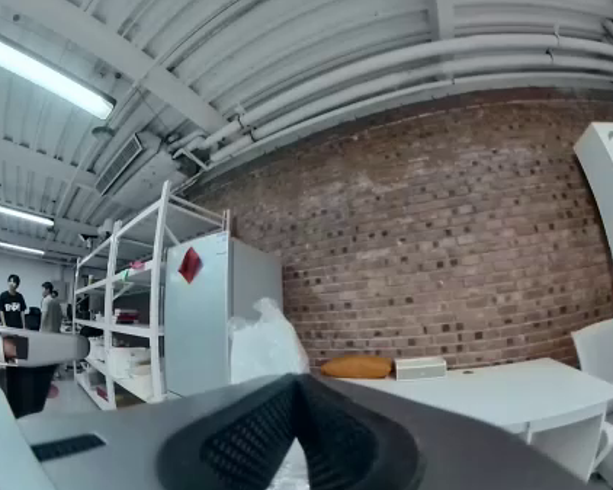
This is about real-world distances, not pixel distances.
point-to-point distance point (318, 80)–point (191, 211) - 1.31m
Euclidean distance point (472, 135) to point (352, 358) - 1.66m
point (191, 211) distance from viewpoint - 1.54m
